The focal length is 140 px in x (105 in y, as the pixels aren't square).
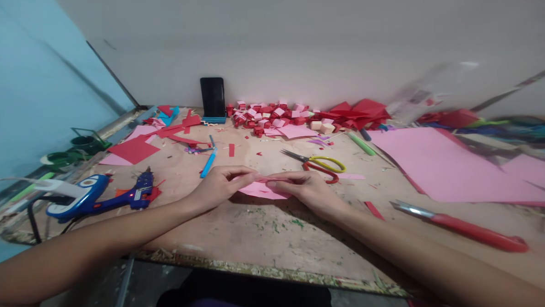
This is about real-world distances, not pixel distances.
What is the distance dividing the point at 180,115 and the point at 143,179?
36.6cm

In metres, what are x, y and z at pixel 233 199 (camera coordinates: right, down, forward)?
(-0.082, 0.127, 0.294)

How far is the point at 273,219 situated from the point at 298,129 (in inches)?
14.59

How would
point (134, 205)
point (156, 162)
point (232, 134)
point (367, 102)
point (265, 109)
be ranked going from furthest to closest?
point (367, 102), point (265, 109), point (232, 134), point (156, 162), point (134, 205)

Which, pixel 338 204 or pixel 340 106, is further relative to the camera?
pixel 340 106

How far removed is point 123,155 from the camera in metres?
0.320

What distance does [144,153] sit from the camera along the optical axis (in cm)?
33.9

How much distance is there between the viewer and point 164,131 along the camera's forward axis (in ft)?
1.366

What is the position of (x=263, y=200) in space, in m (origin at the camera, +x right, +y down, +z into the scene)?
(-0.020, 0.127, 0.301)

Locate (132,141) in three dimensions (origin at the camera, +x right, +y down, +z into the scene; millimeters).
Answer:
(-429, -48, 362)

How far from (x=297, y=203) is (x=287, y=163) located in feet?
0.419

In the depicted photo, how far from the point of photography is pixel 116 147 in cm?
33.4

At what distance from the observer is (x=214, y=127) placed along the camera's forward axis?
469mm

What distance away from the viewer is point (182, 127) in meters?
0.445

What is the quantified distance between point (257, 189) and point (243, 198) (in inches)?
2.17

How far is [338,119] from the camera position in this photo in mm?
547

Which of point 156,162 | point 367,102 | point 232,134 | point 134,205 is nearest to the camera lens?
point 134,205

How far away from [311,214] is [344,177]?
0.152 meters

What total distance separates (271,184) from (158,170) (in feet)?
0.911

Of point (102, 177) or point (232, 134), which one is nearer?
point (102, 177)

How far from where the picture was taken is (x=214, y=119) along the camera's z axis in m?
0.489

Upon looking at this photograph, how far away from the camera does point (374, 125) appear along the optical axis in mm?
594

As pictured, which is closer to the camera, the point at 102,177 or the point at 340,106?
the point at 102,177
